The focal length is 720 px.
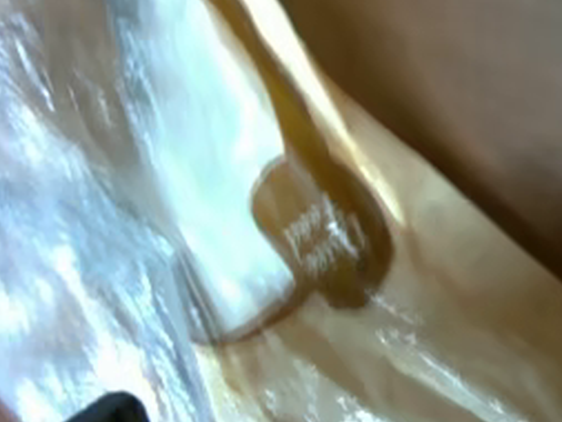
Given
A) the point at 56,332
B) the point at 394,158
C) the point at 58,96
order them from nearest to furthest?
1. the point at 394,158
2. the point at 58,96
3. the point at 56,332

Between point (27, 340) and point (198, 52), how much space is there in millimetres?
74

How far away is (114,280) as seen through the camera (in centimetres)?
13.1

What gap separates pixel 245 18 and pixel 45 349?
0.080 meters

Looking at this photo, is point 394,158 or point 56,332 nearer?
point 394,158

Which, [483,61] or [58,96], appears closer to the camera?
[483,61]

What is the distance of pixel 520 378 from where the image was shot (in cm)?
9.6

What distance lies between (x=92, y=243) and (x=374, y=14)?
2.43 inches

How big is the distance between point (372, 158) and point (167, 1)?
3.8cm

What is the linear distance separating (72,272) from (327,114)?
2.36 inches

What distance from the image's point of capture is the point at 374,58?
11.5cm

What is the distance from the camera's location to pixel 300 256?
10.8 cm

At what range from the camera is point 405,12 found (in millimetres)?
109

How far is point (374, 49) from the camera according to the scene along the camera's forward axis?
115 mm

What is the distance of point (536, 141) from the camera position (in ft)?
0.336

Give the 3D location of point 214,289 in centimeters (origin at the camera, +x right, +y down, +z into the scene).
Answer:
(-1.0, 1.2, 11.7)

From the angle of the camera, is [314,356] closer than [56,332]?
Yes

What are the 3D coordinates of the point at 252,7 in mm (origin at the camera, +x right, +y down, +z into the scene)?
(-4, -29, 105)

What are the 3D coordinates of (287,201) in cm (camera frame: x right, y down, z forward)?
(0.1, -0.2, 10.7)

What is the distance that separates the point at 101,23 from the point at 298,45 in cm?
3.2

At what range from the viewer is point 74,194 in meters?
0.130

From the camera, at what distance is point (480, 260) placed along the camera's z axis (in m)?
0.100

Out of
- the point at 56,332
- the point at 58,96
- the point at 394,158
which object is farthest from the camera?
the point at 56,332
